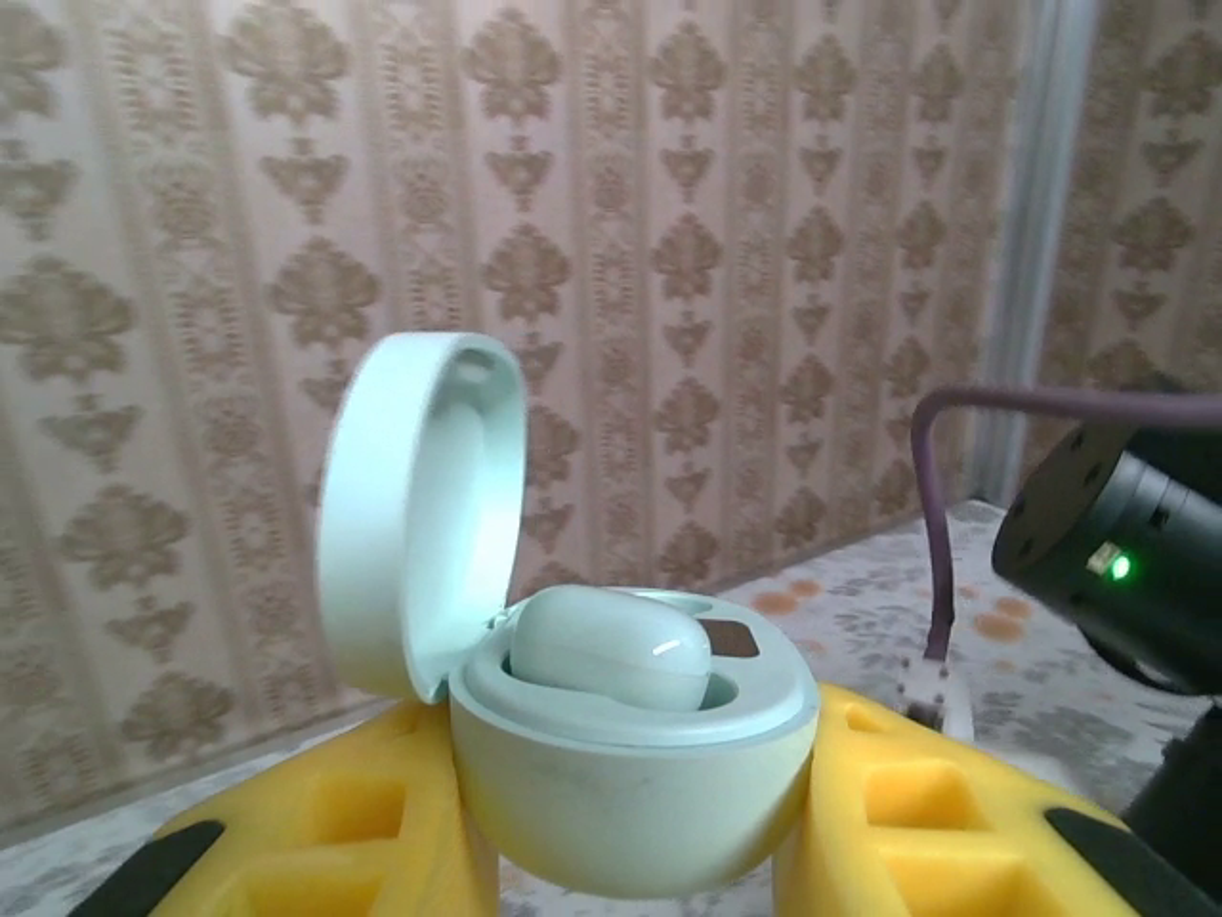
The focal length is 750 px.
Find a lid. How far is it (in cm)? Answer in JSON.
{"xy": [440, 545], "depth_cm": 9.8}
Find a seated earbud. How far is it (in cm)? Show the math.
Pixel: (625, 648)
Edge pixels: (516, 623), (712, 667)
Size in the image = sqrt((712 - 516)**2 + (667 - 623)**2) = 201 px
Actual size ~ 2.0 cm
Distance from the camera = focal length * actual size / size in the image = 750 * 2.0 / 201 = 7.5 cm
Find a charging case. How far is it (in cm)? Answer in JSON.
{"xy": [608, 797], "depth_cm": 6.2}
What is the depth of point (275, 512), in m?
0.50
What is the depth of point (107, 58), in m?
0.39
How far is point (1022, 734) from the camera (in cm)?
49.7
